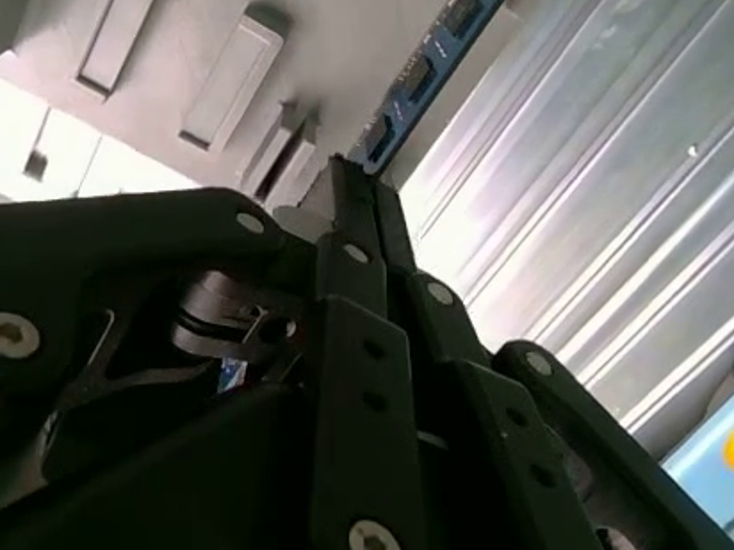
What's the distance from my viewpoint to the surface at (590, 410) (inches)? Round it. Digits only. 5
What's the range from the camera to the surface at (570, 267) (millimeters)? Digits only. 328
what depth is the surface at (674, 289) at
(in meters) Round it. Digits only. 0.34
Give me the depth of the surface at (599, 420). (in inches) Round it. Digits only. 5
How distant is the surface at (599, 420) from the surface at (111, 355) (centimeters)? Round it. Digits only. 8
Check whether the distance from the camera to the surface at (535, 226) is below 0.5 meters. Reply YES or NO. YES
